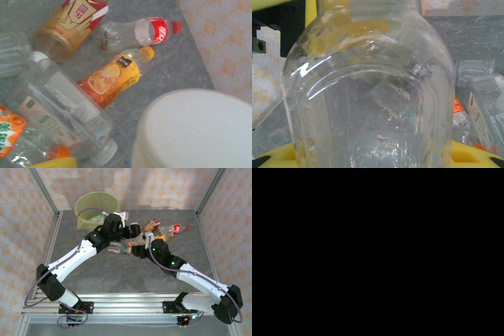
Prompt: In the left-right direction, how far is the white cap at <106, 152> from the fingers (centimeters)?
Response: left 7.4 centimetres

Prompt: How far must the jaws travel forward to reach the level of the white cap at <106, 152> (centimeters)?
Response: around 18.0 centimetres

